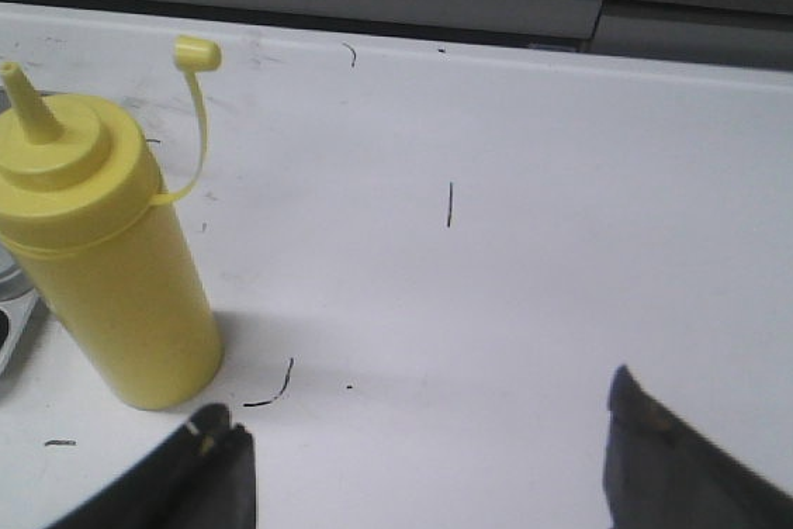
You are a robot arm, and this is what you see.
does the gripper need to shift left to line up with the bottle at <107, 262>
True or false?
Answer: true
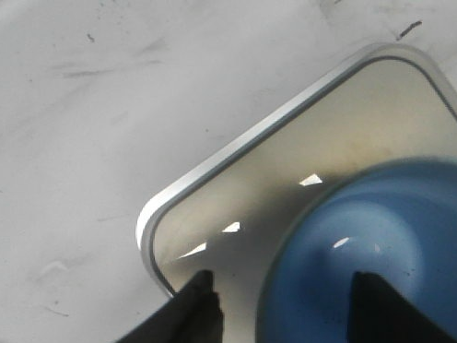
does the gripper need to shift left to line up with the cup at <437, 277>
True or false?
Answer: false
